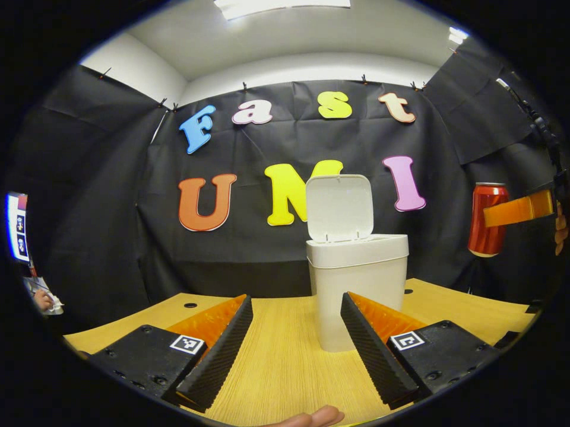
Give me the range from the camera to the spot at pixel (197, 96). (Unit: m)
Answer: It's roughly 0.897 m from the lens.
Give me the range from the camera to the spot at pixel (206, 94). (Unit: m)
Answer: It's roughly 0.895 m from the lens.
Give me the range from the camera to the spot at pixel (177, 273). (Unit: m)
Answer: It's roughly 0.693 m from the lens.
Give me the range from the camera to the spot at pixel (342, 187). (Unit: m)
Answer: It's roughly 0.457 m from the lens.
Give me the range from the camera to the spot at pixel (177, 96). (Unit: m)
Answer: It's roughly 0.888 m from the lens.
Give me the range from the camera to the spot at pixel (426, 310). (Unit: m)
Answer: It's roughly 0.354 m from the lens.
